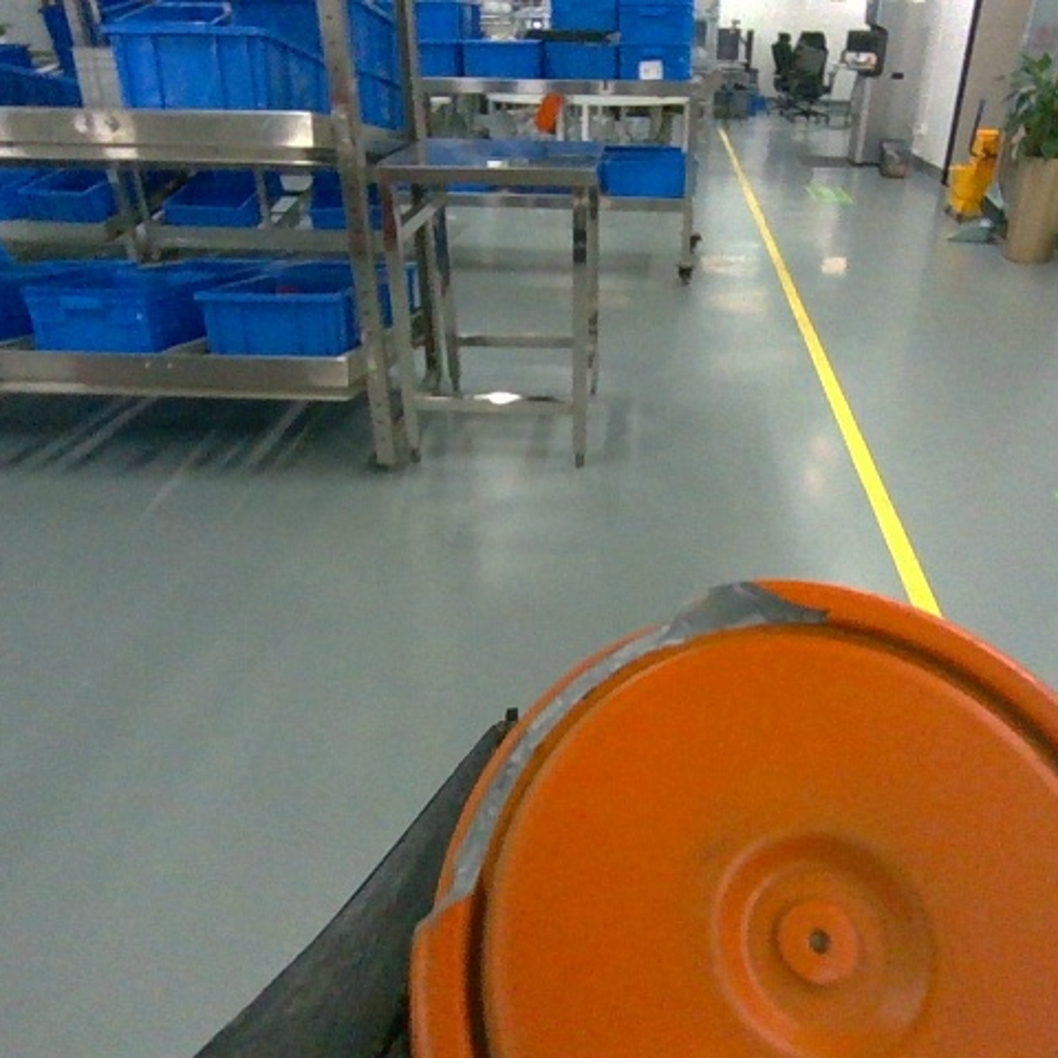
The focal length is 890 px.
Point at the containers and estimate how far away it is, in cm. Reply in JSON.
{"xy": [289, 309], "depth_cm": 214.0}
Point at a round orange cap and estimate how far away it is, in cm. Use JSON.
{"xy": [829, 862], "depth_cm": 7.6}
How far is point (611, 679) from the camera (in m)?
0.077
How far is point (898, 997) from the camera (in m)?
0.072
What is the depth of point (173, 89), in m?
1.875
